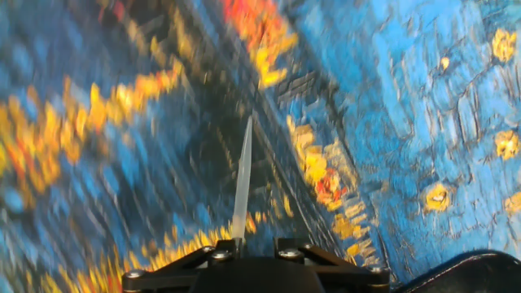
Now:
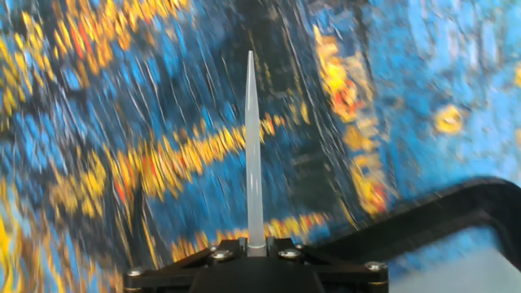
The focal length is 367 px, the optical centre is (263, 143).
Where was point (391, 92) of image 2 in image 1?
[374, 175]
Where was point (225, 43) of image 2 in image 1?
[192, 143]
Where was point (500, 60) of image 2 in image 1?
[479, 133]
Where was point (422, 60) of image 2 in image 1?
[402, 141]
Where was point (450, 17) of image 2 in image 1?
[426, 96]
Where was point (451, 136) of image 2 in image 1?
[440, 213]
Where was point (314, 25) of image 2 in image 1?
[287, 116]
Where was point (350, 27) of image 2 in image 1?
[325, 115]
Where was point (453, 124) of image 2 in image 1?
[440, 200]
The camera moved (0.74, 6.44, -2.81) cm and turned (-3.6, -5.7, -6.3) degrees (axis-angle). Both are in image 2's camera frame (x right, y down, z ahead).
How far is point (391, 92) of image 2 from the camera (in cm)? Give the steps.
Match in image 1: (374, 175)
Lens distortion: small
Without the rotation = (374, 175) rotated by (3.6, 5.7, 6.3) degrees = (411, 167)
Parallax in y = 167 - 92 = 75 px
Pixels from centre = 167 - 143 = 24 px
Depth = (focal length · move down - pixels from centre · move ahead) / parallax = (367 · 6.44 - 24 · (-2.81)) / 75 = (2363.48 - (-67.44)) / 75 = 2430.92 / 75 = 32.4 cm
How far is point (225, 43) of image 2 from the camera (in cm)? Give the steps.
Match in image 1: (192, 143)
Lens distortion: small
Without the rotation = (192, 143) rotated by (3.6, 5.7, 6.3) degrees = (231, 114)
Parallax in y = 114 - 43 = 71 px
Pixels from centre = 114 - 143 = -29 px
Depth = (focal length · move down - pixels from centre · move ahead) / parallax = (367 · 6.44 - (-29) · (-2.81)) / 71 = (2363.48 - 81.49) / 71 = 2281.99 / 71 = 32.1 cm
